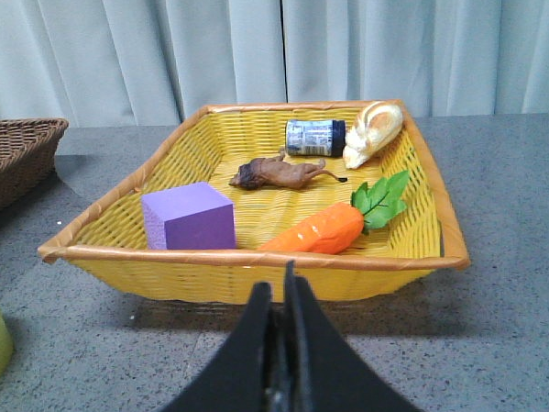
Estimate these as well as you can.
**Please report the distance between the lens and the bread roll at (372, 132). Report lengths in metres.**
0.499

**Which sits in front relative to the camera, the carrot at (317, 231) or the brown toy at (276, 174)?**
carrot

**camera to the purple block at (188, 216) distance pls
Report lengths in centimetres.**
33.7

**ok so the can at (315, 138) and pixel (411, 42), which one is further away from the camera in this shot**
pixel (411, 42)

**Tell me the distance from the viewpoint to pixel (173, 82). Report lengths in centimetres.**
78.8

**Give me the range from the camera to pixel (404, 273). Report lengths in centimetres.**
29.5

